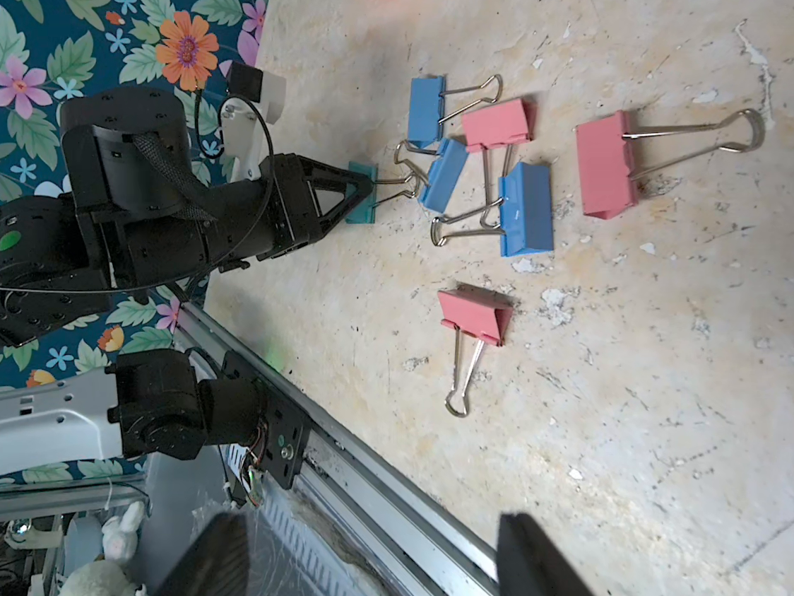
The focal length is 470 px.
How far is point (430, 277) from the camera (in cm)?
36.2
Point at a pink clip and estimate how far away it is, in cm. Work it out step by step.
Location: (494, 127)
Endpoints: (465, 131), (527, 119)
Size in the image = √((527 - 465)² + (131 - 119)²) = 63 px
True size ≈ 4.3 cm
Distance from the camera = focal length × true size / size in the image = 470 × 4.3 / 63 = 32.1 cm
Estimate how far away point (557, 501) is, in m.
0.266
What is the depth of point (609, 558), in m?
0.242
